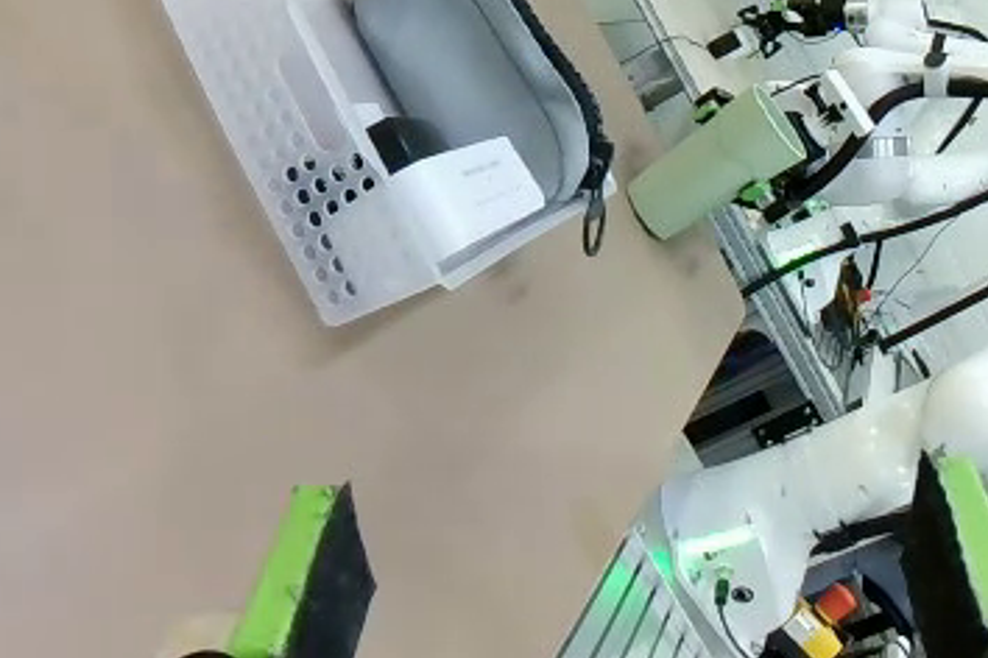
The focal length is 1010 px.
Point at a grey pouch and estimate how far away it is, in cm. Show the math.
Location: (456, 40)
Endpoints: (444, 137), (563, 54)
Span in the image = √((563 - 444)² + (137 - 54)²) = 145 px
Actual span ≈ 9.0 cm
Depth = focal length × actual span / span in the image = 1010 × 9.0 / 145 = 62.7 cm
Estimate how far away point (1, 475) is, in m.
0.283
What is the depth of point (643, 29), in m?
2.162
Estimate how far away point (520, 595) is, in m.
0.498
